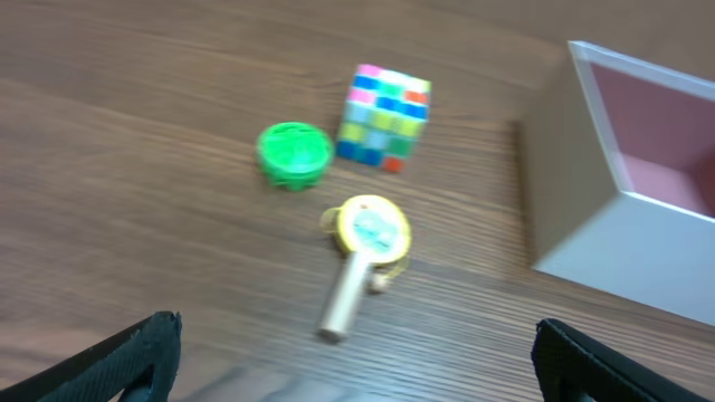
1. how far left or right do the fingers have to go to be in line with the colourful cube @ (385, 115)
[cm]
2.0 cm right
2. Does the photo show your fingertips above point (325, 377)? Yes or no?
yes
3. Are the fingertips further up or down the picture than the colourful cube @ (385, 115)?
down
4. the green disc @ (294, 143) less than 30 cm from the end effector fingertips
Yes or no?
yes
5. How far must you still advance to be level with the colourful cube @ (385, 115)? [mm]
192 mm
